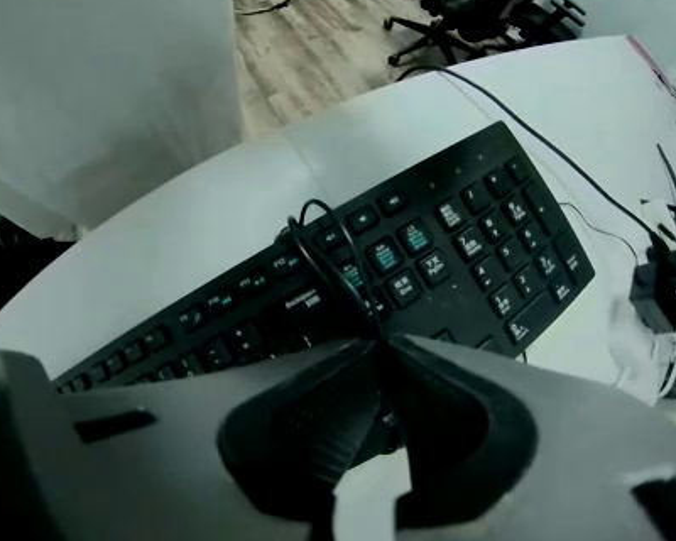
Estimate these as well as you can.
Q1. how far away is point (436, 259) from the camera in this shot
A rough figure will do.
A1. 13 centimeters.

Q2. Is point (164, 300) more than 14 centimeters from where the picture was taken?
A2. Yes.

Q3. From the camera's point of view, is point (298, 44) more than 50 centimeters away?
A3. Yes.

